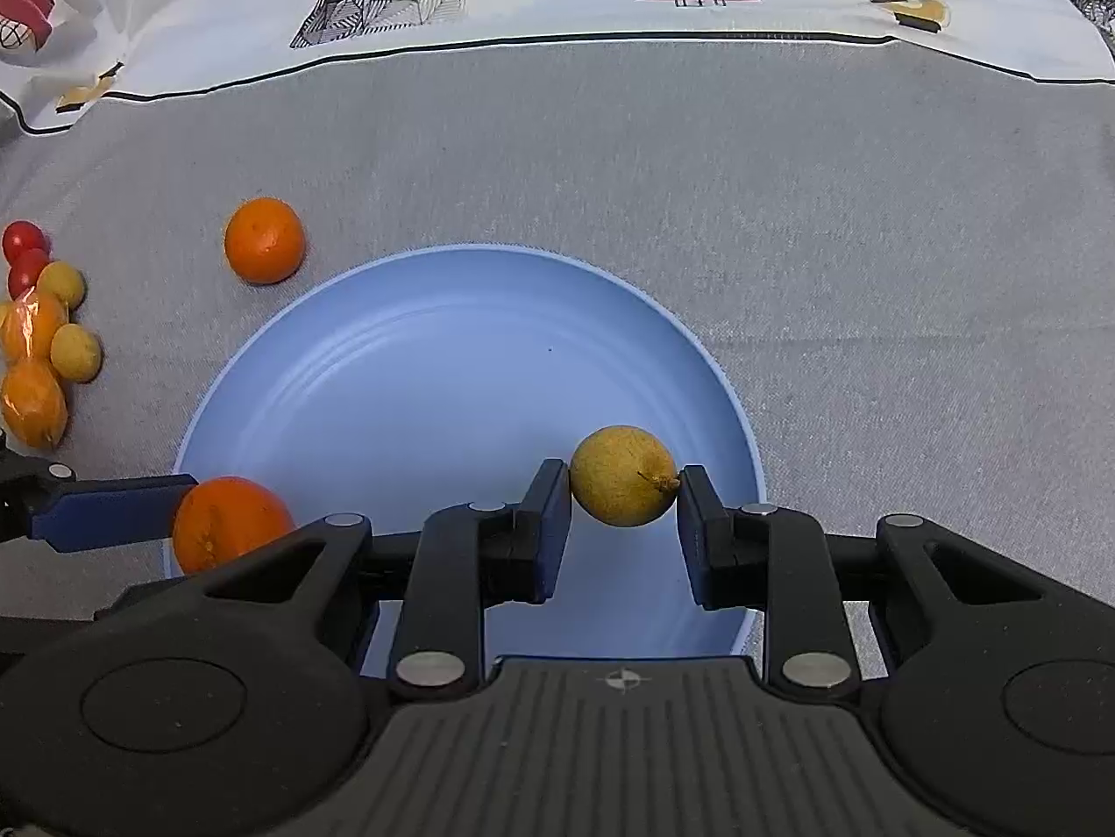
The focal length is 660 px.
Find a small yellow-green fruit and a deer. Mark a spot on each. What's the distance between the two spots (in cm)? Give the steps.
Small yellow-green fruit: at (623, 479), depth ≈ 13.7 cm
Deer: at (346, 11), depth ≈ 40.3 cm
Gap across the image ≈ 32.7 cm
Depth gap = 40.3 - 13.7 = 26.6 cm
Total distance = √(gap across the image² + depth gap²) = √(32.7² + 26.6²) = 42.2 cm
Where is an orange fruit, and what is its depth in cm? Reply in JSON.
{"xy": [263, 241], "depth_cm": 25.9}
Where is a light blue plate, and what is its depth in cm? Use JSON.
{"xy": [423, 380], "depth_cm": 24.1}
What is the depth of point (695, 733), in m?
0.050
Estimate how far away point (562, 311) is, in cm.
24.6
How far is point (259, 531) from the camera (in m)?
0.153
